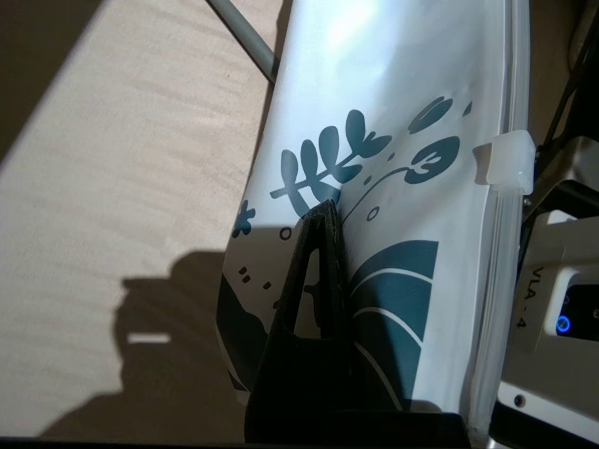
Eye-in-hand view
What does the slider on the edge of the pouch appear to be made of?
The slider appears to be made of translucent white plastic.
Estimate how far from the lens the beige table at pixel x=88, y=186 is. (in mm)
Roughly 187 millimeters.
Please report the distance between the lens and the surface at x=138, y=217. (in mm)
About 188 millimeters.
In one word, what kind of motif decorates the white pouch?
Botanical
Depth reading at the surface at x=302, y=143 (mm)?
The camera is 165 millimeters from the surface at x=302, y=143.
Give the depth of the surface at x=86, y=264 relative to the camera. (in mm)
I'd say 182 millimeters.
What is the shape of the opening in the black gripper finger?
The opening is a tall, narrow shape that tapers toward the tip of the finger.
